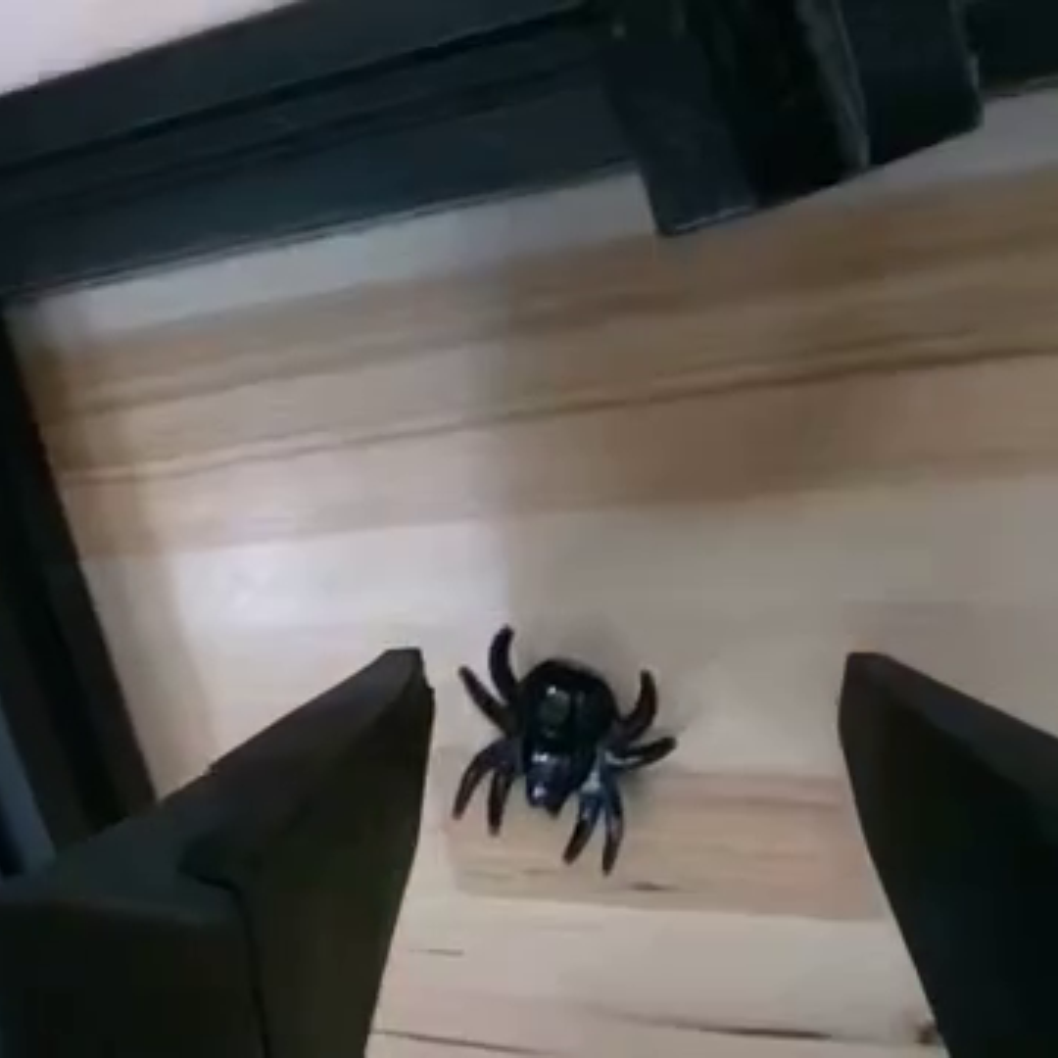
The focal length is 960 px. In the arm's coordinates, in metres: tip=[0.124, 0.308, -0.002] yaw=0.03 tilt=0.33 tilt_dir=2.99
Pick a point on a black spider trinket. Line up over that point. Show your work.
Black spider trinket: pixel (556, 747)
Going straight down, the gripper lands at: (659, 684)
Offset right in the image ≈ -0.012 m
Offset up in the image ≈ -0.009 m
Image right, in the arm's axes = (cos(yaw), sin(yaw)) = (cos(0.03), sin(0.03)) = (1.000, 0.030)
Image up, in the arm's axes = (-sin(yaw), cos(yaw)) = (-0.030, 1.000)
Move = offset right × image right + offset up × image up = -0.012 × (1.000, 0.030) + (-0.009) × (-0.030, 1.000) = (-0.012, -0.009) m
New position = tip + move = (0.124, 0.308) + (-0.012, -0.009) = (0.112, 0.299) m
Distance to move = √((-0.012)² + (-0.009)²) = 0.015 m
Lined up to begin with (within 0.02 m)? 0.015 < 0.02, so yes
